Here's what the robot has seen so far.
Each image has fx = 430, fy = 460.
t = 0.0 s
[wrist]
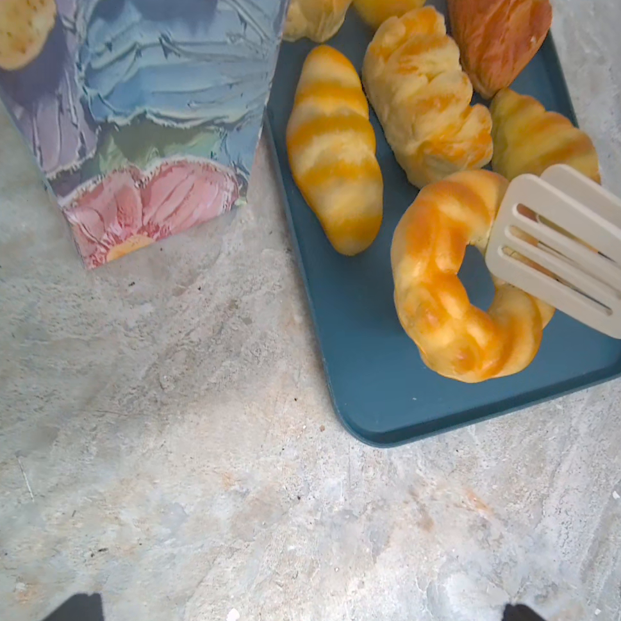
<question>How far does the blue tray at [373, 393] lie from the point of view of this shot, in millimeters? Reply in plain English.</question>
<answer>From where the picture was taken, the blue tray at [373, 393] is about 294 mm away.</answer>
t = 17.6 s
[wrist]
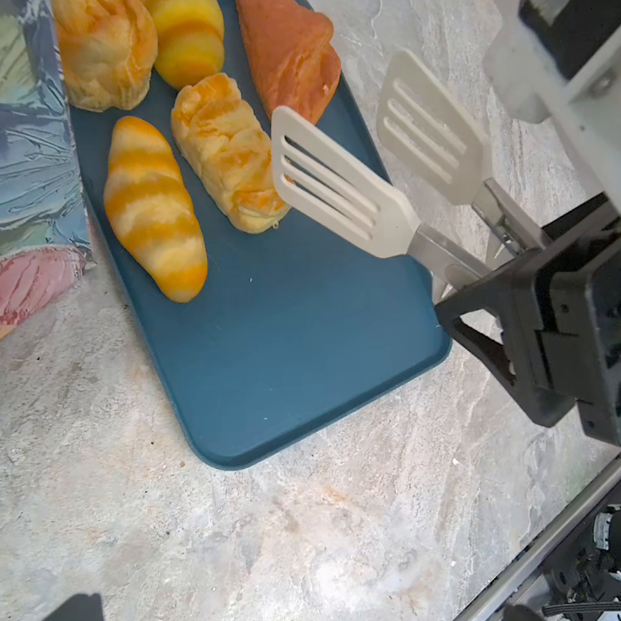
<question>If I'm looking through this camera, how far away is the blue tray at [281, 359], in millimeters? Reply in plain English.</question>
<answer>The photo places the blue tray at [281, 359] at a depth of 349 mm.</answer>
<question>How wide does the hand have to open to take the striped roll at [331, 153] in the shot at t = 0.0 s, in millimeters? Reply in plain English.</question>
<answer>Measured across, the striped roll at [331, 153] in the shot at t = 0.0 s comes to 57 mm.</answer>
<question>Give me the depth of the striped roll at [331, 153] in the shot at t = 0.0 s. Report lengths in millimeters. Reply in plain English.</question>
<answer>Along the camera's viewing axis, the striped roll at [331, 153] in the shot at t = 0.0 s is 268 mm out.</answer>
